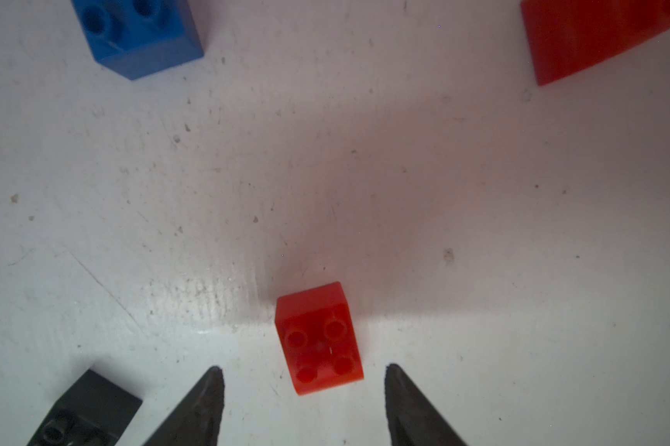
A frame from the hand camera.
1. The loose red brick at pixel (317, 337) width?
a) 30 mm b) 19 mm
a)
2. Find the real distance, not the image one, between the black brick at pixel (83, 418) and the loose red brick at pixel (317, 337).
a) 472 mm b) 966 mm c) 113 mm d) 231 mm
c)
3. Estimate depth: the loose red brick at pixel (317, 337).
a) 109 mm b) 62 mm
a)
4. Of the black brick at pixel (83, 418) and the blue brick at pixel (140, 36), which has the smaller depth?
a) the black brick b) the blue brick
b)
